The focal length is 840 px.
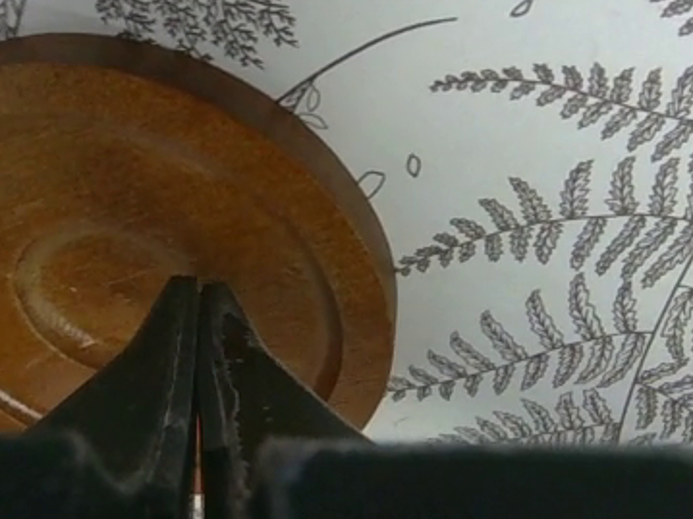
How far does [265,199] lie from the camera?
138 mm

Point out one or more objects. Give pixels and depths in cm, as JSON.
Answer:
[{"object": "bare wooden coaster", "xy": [33, 211], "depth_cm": 14.8}]

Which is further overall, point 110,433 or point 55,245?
point 55,245

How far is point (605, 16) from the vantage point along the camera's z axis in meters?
0.122

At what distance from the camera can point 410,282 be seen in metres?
0.158

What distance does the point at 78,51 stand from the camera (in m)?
0.128

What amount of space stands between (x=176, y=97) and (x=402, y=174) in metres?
0.040

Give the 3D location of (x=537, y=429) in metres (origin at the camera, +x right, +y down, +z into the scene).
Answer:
(0.037, 0.034, 0.178)

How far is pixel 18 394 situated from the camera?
177 millimetres

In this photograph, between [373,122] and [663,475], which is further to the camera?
[373,122]

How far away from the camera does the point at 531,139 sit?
0.136m

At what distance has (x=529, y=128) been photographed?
134mm

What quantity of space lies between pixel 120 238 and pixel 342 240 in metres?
0.041

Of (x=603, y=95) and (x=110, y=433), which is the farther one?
(x=603, y=95)

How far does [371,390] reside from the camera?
16.5 centimetres

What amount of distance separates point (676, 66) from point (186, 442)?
0.290 ft

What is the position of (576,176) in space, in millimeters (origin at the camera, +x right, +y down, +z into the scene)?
(35, -13, 139)
